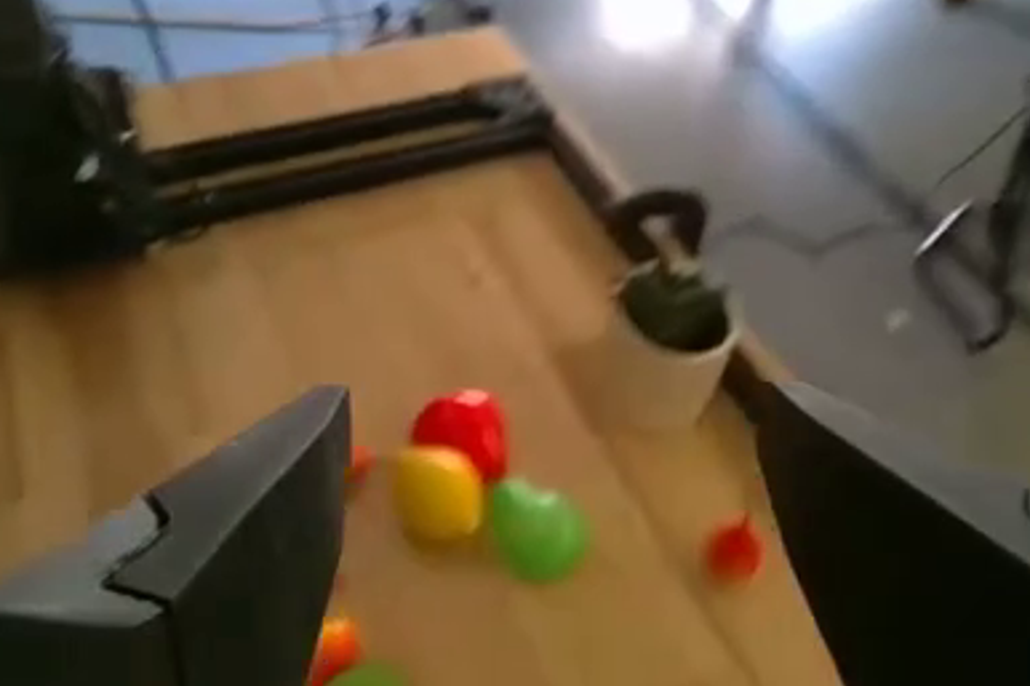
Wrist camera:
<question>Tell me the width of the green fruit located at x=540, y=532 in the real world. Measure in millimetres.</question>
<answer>around 54 mm</answer>
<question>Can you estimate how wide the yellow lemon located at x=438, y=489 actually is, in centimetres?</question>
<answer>around 4.5 cm</answer>
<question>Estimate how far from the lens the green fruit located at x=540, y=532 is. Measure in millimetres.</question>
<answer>around 457 mm</answer>
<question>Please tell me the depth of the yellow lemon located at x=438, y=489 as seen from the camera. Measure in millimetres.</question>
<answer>around 454 mm</answer>
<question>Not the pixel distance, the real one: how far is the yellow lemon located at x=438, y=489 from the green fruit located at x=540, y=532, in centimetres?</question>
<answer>around 5.8 cm</answer>
